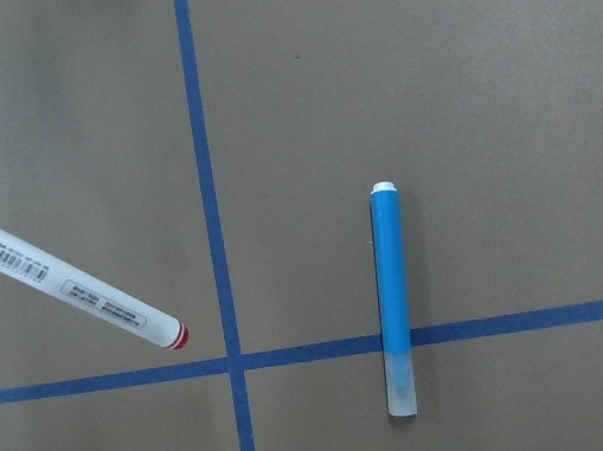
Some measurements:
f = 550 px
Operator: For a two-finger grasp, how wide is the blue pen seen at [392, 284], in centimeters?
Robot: roughly 1.7 centimeters
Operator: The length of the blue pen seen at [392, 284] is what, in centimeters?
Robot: roughly 13.4 centimeters
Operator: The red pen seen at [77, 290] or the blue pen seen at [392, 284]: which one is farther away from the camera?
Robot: the blue pen
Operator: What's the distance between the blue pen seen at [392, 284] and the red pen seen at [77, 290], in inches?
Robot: roughly 6.7 inches
